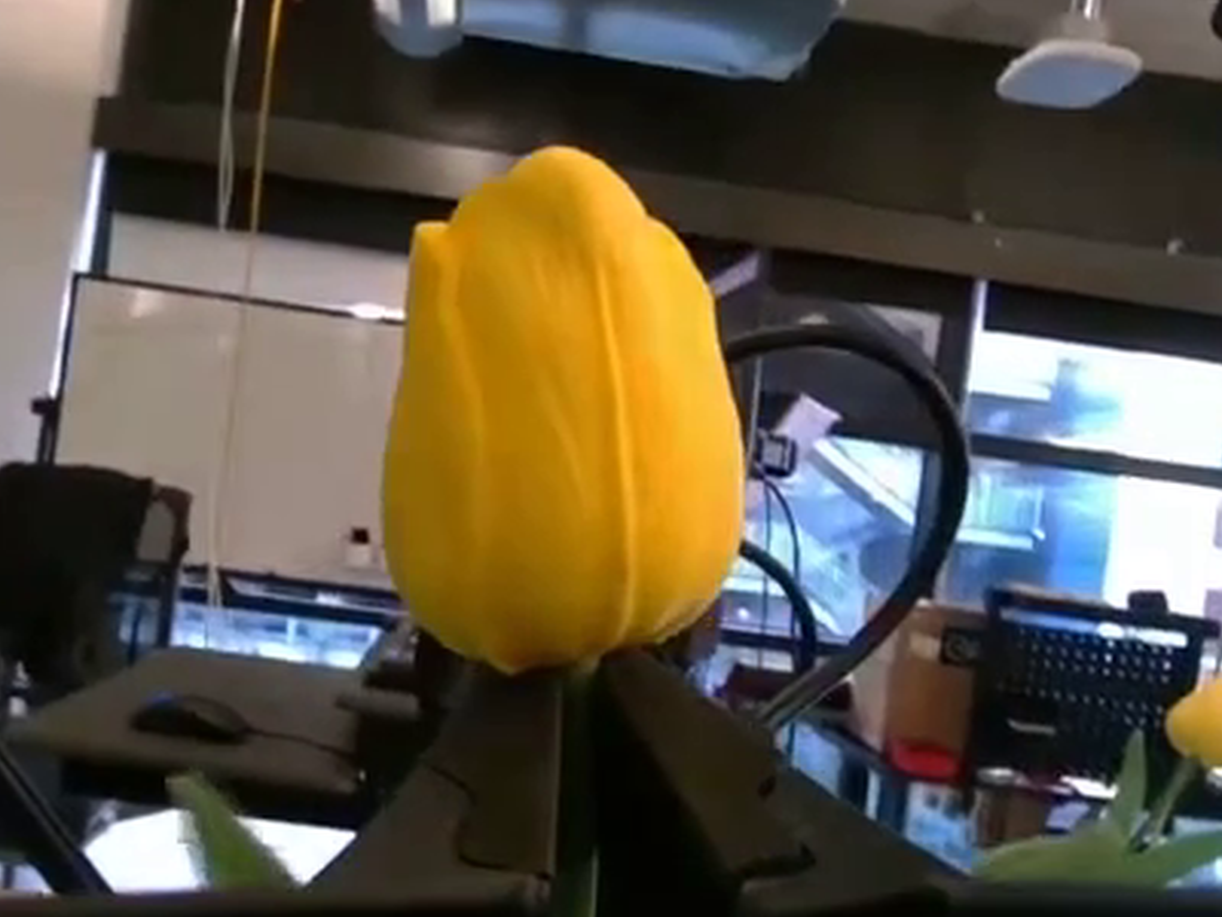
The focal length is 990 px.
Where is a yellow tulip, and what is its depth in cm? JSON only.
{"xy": [560, 484], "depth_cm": 9.2}
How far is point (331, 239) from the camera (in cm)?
351.3
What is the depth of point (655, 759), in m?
0.077
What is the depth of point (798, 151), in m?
3.579
